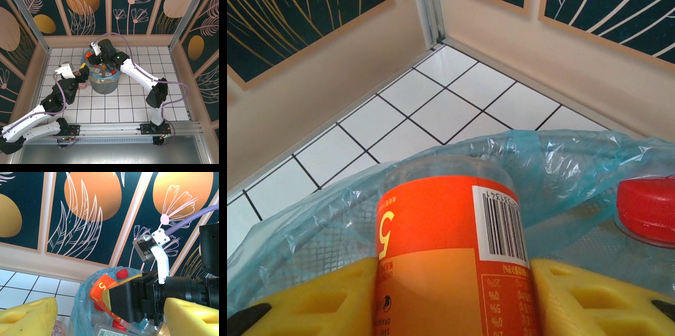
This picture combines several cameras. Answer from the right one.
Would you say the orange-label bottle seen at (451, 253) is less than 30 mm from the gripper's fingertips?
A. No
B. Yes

B

